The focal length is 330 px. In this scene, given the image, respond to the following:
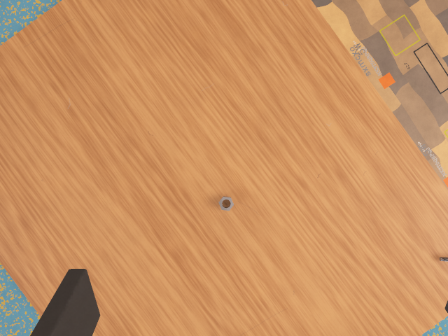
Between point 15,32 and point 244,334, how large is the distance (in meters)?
0.371

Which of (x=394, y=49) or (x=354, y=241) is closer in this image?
(x=354, y=241)

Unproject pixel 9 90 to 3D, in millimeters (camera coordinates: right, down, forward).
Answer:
(-209, -75, 320)

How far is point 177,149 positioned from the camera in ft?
1.053

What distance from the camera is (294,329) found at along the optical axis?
32.4cm

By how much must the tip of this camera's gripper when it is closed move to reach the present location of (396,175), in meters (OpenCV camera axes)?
(0.156, -0.025, 0.233)

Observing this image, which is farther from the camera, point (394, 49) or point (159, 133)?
point (394, 49)

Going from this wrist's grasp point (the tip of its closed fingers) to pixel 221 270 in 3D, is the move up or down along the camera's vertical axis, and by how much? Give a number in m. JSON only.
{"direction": "down", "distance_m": 0.068}

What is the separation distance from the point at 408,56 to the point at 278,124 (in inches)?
34.51

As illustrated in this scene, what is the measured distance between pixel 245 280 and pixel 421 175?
20.1cm

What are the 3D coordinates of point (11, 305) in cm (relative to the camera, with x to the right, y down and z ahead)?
(-20.9, 13.5, 32.4)

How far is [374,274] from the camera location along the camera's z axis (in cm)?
32.3

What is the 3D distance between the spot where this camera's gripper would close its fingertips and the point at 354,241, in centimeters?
26.4

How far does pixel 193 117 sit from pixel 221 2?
115 millimetres

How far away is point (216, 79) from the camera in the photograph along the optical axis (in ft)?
1.051

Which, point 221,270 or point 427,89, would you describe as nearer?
point 221,270

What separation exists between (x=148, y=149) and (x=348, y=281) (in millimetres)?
235

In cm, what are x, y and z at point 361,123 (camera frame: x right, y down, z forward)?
(13.5, -4.4, 32.1)

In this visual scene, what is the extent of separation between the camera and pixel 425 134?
98.4 centimetres

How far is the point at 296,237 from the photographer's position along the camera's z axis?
32.2 cm

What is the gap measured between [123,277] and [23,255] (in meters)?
0.100

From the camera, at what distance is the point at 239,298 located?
323 mm

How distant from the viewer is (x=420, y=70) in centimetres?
98.2

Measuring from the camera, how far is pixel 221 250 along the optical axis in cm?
32.2

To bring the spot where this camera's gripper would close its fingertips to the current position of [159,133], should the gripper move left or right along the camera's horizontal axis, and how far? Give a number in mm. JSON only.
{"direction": "left", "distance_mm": 76}
